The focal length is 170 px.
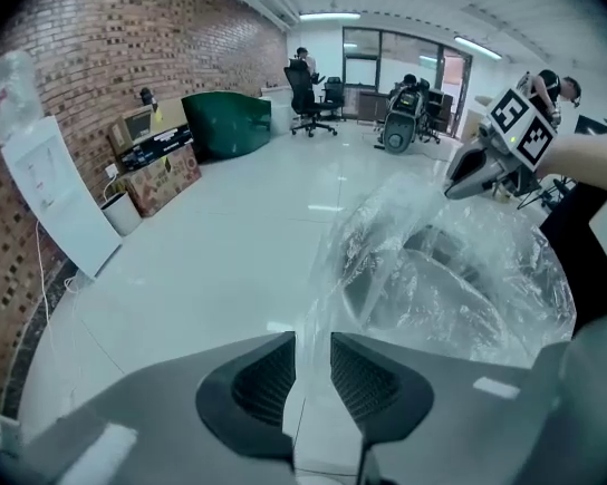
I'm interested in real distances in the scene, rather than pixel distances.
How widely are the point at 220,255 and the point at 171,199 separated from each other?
0.892m

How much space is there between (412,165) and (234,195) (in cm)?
153.3

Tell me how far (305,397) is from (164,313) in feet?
1.705

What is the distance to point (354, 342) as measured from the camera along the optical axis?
0.083 metres

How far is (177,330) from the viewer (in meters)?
0.419

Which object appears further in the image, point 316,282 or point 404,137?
point 404,137

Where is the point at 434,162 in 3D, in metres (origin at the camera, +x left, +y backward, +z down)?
(-1.436, -1.484, -0.916)

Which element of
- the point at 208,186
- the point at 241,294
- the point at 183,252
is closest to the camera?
the point at 241,294

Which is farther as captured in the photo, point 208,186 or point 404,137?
point 404,137

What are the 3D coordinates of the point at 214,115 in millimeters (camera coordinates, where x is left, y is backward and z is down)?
(800, -1232, -1150)

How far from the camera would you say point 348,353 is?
0.080m

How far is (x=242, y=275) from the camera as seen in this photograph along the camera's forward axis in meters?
0.563

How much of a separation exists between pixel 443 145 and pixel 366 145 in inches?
80.78

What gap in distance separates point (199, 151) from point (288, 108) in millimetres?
1541

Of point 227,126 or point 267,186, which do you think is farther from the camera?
point 227,126

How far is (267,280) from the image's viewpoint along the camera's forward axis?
21.54 inches

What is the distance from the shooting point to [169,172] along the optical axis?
3.359 feet

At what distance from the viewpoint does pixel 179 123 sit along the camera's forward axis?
1005mm

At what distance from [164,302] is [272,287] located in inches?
16.12

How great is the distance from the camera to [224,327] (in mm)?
432

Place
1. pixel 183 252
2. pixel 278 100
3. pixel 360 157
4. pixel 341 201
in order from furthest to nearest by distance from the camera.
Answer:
1. pixel 278 100
2. pixel 360 157
3. pixel 341 201
4. pixel 183 252

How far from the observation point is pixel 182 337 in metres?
0.405

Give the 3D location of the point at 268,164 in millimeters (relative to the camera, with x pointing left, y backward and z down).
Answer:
(306, -1389, -679)
